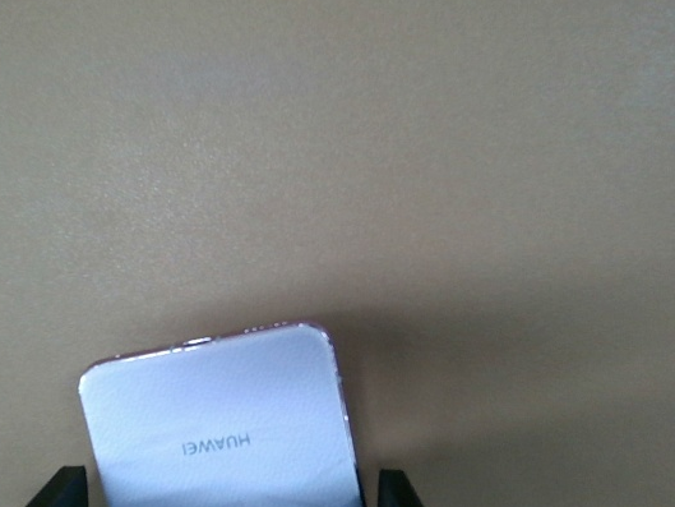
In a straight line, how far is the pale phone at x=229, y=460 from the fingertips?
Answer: 0.038 m
